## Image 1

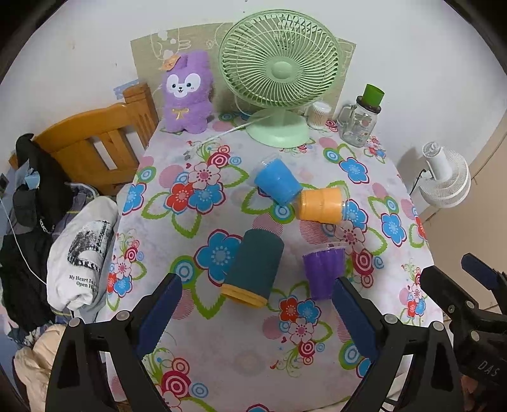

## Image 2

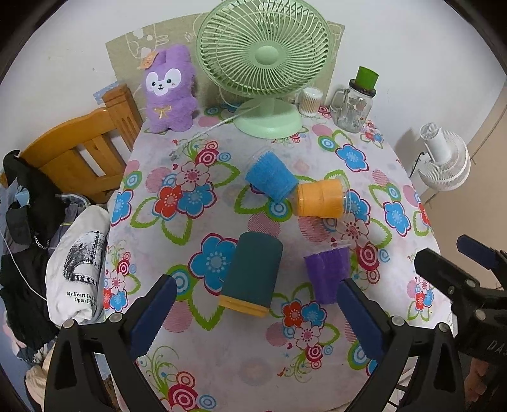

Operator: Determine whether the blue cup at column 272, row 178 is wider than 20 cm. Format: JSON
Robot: {"answer": false}
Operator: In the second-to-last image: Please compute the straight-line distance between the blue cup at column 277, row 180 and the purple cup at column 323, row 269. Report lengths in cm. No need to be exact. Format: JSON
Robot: {"answer_cm": 17}
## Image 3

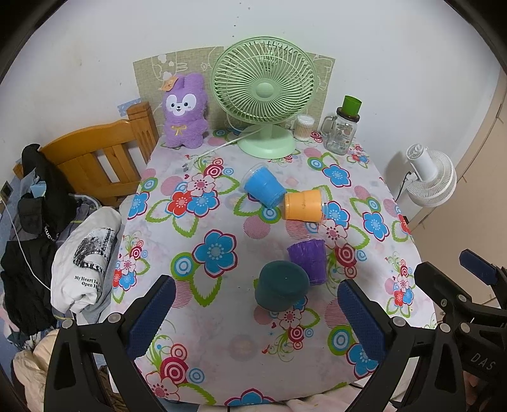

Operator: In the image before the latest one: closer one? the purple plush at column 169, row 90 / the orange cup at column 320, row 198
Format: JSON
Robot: {"answer": "orange cup"}
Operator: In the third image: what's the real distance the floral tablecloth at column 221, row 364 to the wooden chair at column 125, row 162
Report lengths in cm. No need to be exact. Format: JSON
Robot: {"answer_cm": 73}
